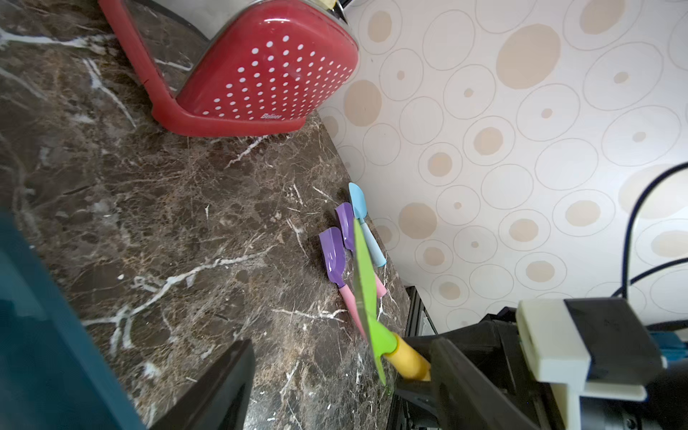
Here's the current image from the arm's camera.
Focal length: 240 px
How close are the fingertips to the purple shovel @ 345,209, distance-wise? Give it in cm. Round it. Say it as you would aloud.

forty-two centimetres

